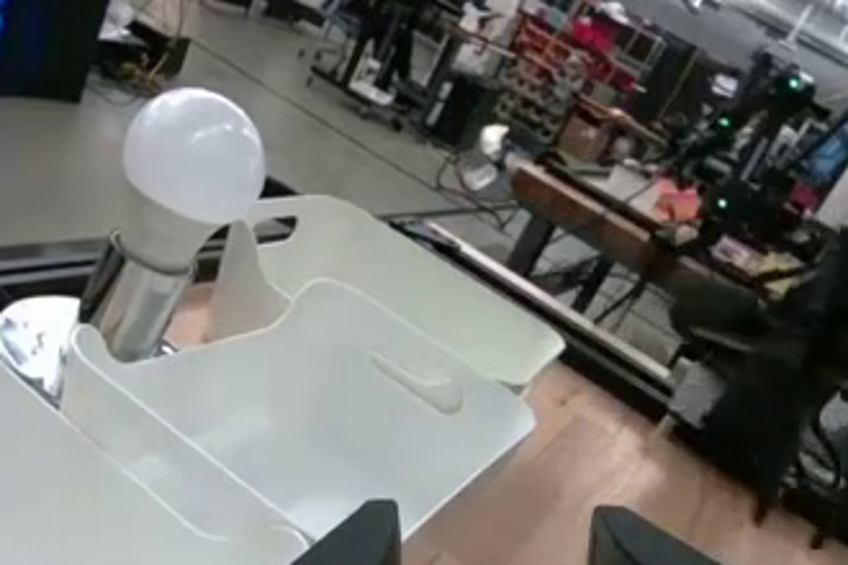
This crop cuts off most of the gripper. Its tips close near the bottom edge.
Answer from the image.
Fingertips to the white bulb at pixel (191, 152): how far? Tell me briefly.
Around 27.4 cm, I'd say.
